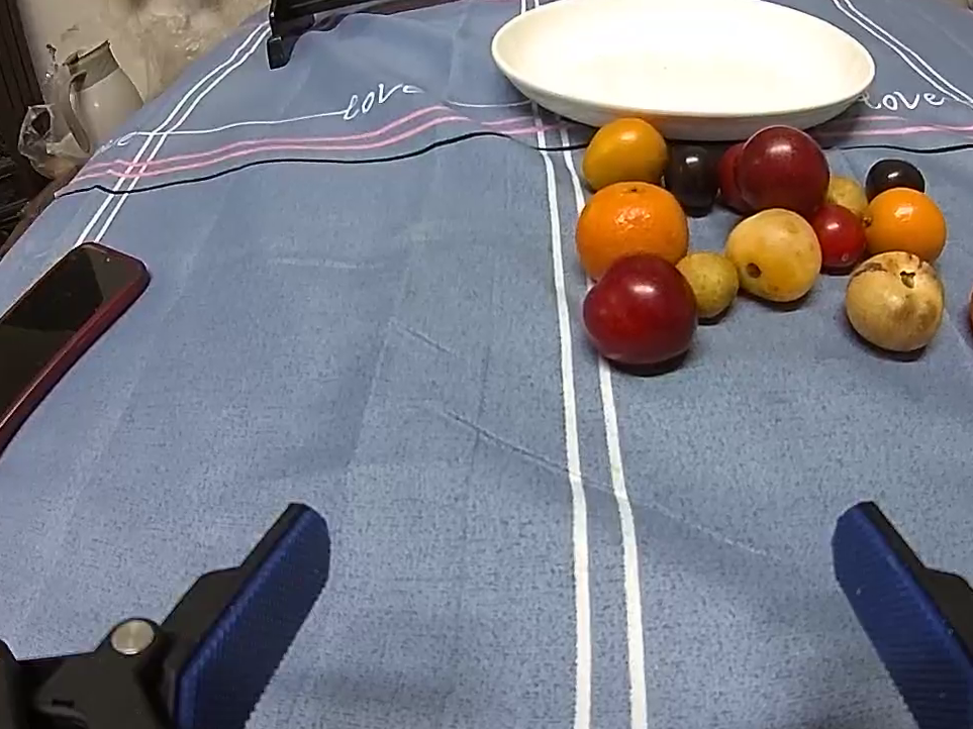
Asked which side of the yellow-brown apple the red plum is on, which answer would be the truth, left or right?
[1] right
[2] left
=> 2
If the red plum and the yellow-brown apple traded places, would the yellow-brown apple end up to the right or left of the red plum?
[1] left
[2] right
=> 1
